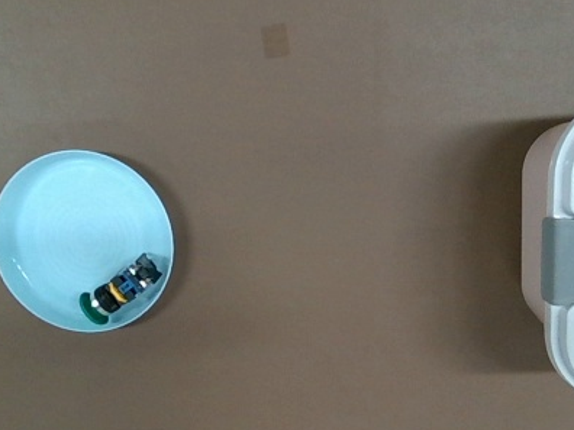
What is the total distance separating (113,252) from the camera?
0.571 m

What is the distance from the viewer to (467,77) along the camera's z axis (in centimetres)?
53.3

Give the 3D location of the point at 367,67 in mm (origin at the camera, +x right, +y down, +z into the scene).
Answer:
(75, -138, 536)

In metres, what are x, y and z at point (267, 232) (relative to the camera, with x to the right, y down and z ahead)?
(-0.020, 0.018, 0.562)

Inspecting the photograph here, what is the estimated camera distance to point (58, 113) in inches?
21.84

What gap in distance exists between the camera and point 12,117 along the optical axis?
1.829ft

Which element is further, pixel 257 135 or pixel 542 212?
pixel 257 135

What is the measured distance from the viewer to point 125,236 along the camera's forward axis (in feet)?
1.864

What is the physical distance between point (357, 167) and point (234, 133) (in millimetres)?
124

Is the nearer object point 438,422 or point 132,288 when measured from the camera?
point 132,288

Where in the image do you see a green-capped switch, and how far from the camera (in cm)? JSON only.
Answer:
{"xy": [119, 294], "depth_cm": 53.8}

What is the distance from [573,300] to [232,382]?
0.342 m

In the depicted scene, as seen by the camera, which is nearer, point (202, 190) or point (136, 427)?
point (202, 190)

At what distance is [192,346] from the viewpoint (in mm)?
582

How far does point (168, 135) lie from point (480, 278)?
340 mm

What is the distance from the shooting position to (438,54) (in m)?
0.532

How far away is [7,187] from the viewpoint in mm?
550

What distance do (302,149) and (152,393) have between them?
302 millimetres
